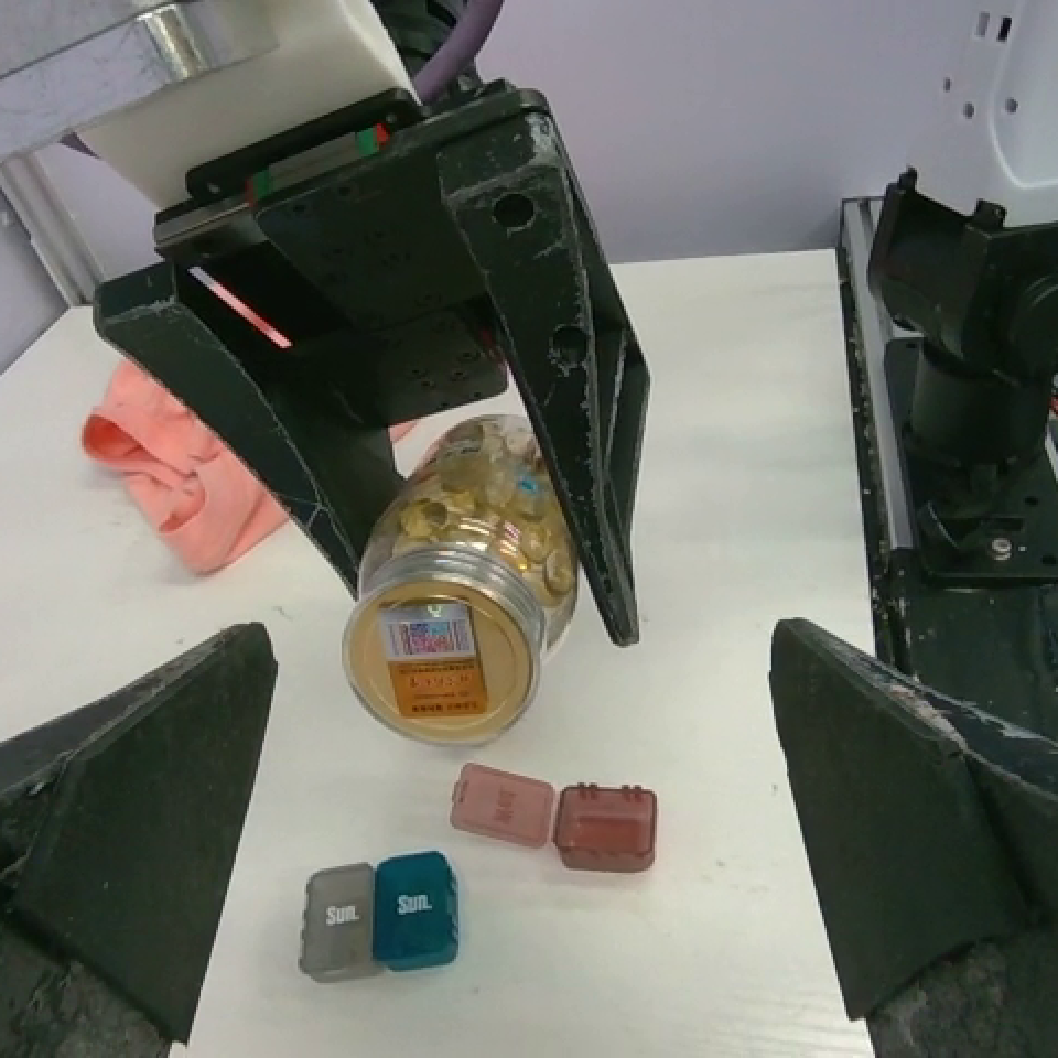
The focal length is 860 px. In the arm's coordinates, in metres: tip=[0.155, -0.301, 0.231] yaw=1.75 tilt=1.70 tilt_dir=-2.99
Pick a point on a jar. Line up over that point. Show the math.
Jar: pixel (466, 605)
Where the gripper would land: (663, 1039)
Error right in the picture ~ -0.011 m
Error up in the picture ~ 0.013 m
Picture right, in the arm's axes = (cos(yaw), sin(yaw)) = (cos(1.75), sin(1.75)) = (-0.178, 0.984)
Picture up, in the arm's axes = (-sin(yaw), cos(yaw)) = (-0.984, -0.178)
Move = error right * picture right + error up * picture up = -0.011 * (-0.178, 0.984) + 0.013 * (-0.984, -0.178) = (-0.011, -0.013) m
Goal = tip + move = (0.155, -0.301) + (-0.011, -0.013) = (0.144, -0.314) m
Distance to move = sqrt((-0.011)**2 + (-0.013)**2) = 0.017 m
Already lined up (within 0.02 m)? 0.017 < 0.02, so yes
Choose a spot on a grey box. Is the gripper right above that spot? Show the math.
Grey box: pixel (338, 913)
Where the gripper would land: (663, 1039)
Error right in the picture ~ -0.114 m
Error up in the picture ~ 0.043 m
Picture right, in the arm's axes = (cos(yaw), sin(yaw)) = (cos(1.75), sin(1.75)) = (-0.178, 0.984)
Picture up, in the arm's axes = (-sin(yaw), cos(yaw)) = (-0.984, -0.178)
Move = error right * picture right + error up * picture up = -0.114 * (-0.178, 0.984) + 0.043 * (-0.984, -0.178) = (-0.022, -0.120) m
Goal = tip + move = (0.155, -0.301) + (-0.022, -0.120) = (0.133, -0.421) m
Distance to move = sqrt((-0.022)**2 + (-0.120)**2) = 0.122 m
Lined up (within 0.02 m)? 0.122 >= 0.02, so no
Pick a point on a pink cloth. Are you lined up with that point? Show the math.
Pink cloth: pixel (188, 483)
Where the gripper would land: (663, 1039)
Error right in the picture ~ -0.247 m
Error up in the picture ~ 0.305 m
Picture right, in the arm's axes = (cos(yaw), sin(yaw)) = (cos(1.75), sin(1.75)) = (-0.178, 0.984)
Picture up, in the arm's axes = (-sin(yaw), cos(yaw)) = (-0.984, -0.178)
Move = error right * picture right + error up * picture up = -0.247 * (-0.178, 0.984) + 0.305 * (-0.984, -0.178) = (-0.256, -0.297) m
Goal = tip + move = (0.155, -0.301) + (-0.256, -0.297) = (-0.101, -0.598) m
Distance to move = sqrt((-0.256)**2 + (-0.297)**2) = 0.392 m
Lined up (within 0.02 m)? 0.392 >= 0.02, so no
